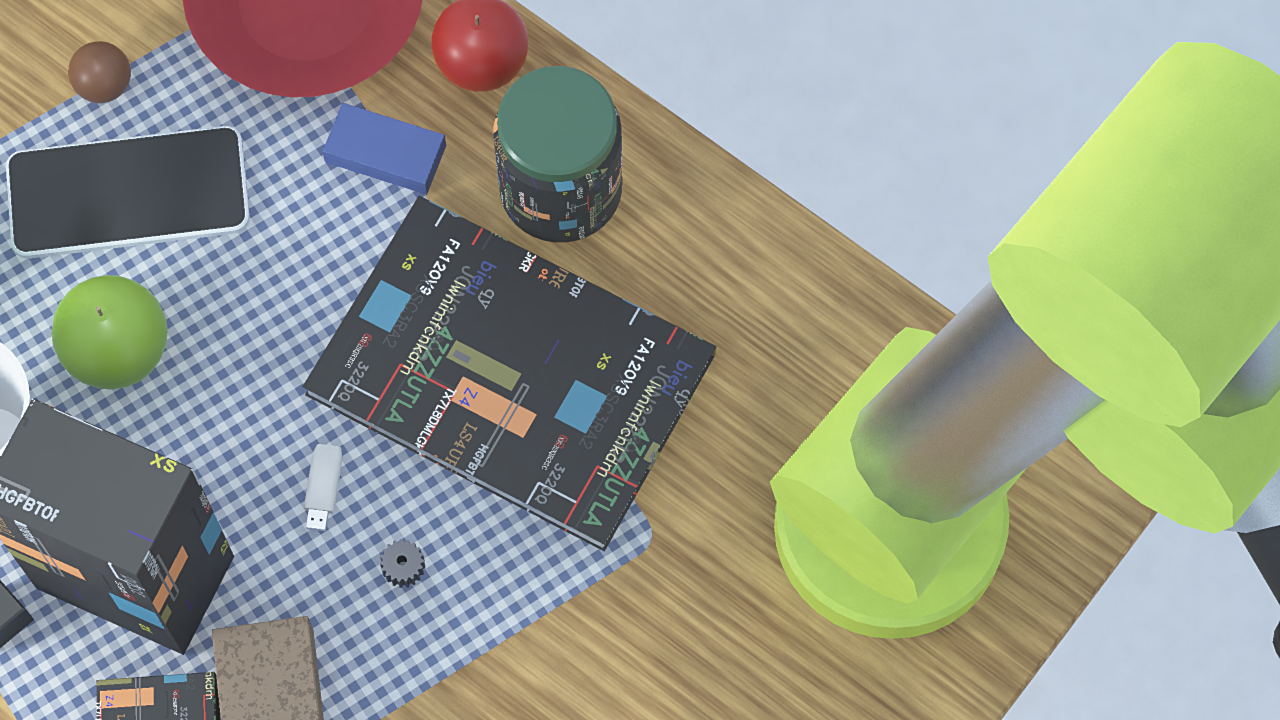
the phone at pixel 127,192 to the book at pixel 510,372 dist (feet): 0.9
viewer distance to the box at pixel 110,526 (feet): 5.5
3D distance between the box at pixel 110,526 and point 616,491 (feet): 1.1
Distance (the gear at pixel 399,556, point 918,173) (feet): 3.2
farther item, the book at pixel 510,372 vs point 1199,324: book at pixel 510,372
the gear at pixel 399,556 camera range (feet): 6.0
